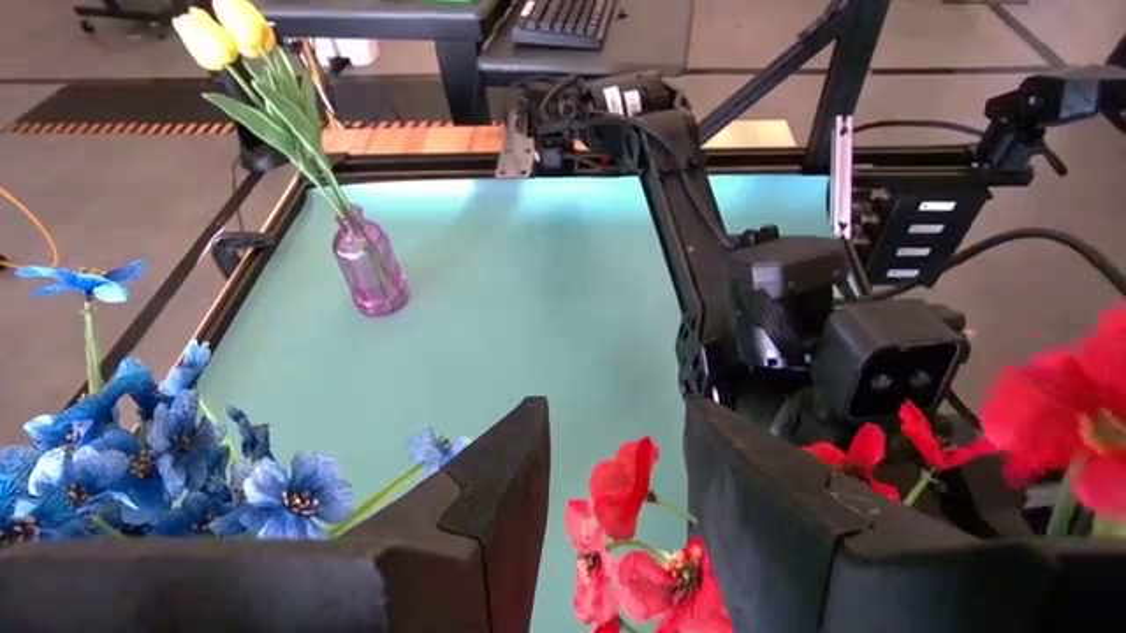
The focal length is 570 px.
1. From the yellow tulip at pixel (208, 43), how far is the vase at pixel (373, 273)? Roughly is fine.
Approximately 10in
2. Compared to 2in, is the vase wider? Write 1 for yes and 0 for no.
1
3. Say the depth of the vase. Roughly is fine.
Approximately 25in
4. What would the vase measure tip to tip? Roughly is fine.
Approximately 5in
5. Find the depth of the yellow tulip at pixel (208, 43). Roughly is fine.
Approximately 19in
